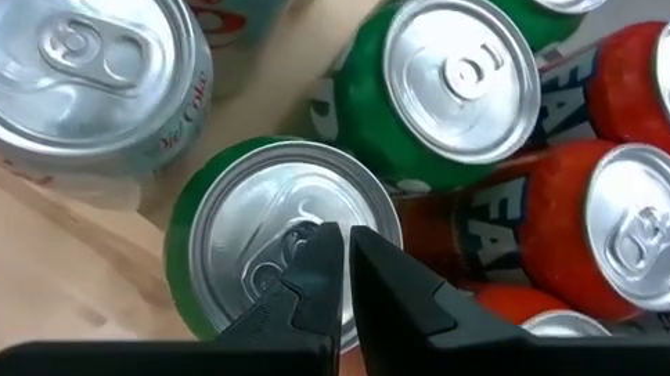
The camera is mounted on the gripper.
Let me know the depth of the surface at column 57, row 199. [millimetres] Digits only.

326

Let me know the depth of the surface at column 355, row 199. [millimetres] Digits only.

118

Let me know the depth of the surface at column 79, row 239. [millimetres] Digits only.

329

Let me know the depth of the surface at column 622, row 17. [millimetres] Digits only.

1786

Let me know the depth of the surface at column 629, row 277. [millimetres] Digits only.

148

Let me know the depth of the surface at column 32, row 232. [millimetres] Digits only.

319

depth from camera for the surface at column 270, row 105
[millimetres] Digits only.

241

The surface at column 79, row 239 and the surface at column 57, row 199: distance? [millimetres] Digits only.

34

